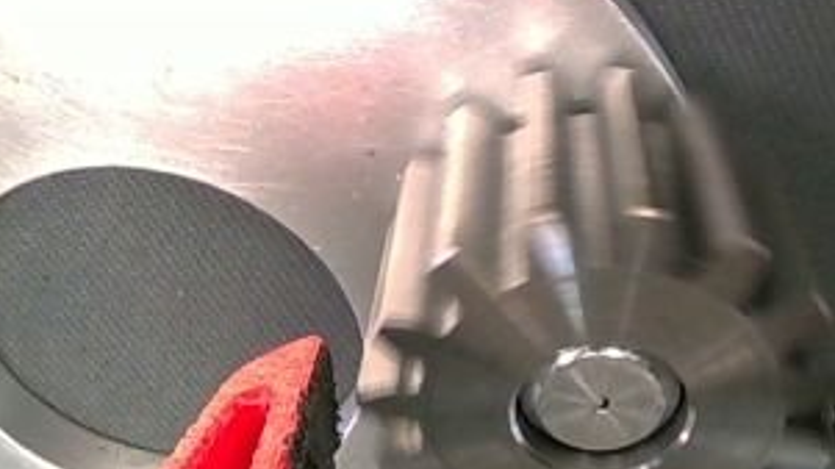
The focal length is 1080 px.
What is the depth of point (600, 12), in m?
0.104
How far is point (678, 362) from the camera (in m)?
0.087
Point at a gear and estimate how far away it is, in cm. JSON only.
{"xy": [592, 387], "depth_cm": 8.8}
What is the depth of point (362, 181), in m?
0.114
